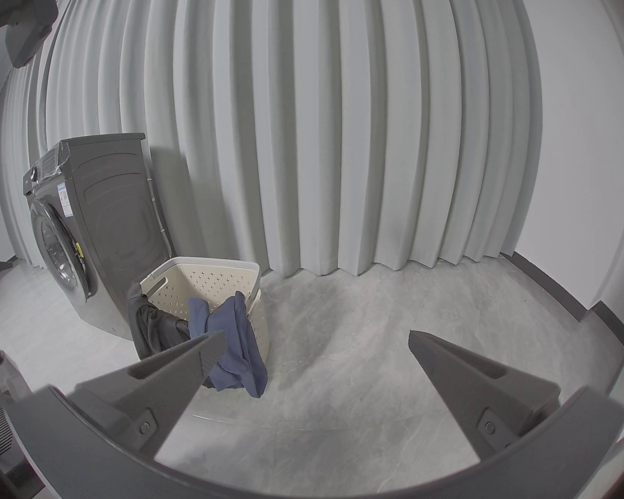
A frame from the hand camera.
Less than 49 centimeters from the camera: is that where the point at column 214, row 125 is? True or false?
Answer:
False
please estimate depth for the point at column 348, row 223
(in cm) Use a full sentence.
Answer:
The range from the camera to the point at column 348, row 223 is 96.7 centimeters.
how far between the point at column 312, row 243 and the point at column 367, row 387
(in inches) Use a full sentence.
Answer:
The real-world distance between the point at column 312, row 243 and the point at column 367, row 387 is approximately 27.2 inches.
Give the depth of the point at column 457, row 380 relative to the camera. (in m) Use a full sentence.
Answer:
The point at column 457, row 380 has a depth from the camera of 0.061 meters.
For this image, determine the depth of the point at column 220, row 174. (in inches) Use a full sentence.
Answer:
The camera sees the point at column 220, row 174 at a depth of 35.0 inches.
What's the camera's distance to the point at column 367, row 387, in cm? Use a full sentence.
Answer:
The point at column 367, row 387 appears at a camera distance of 55.7 centimeters.
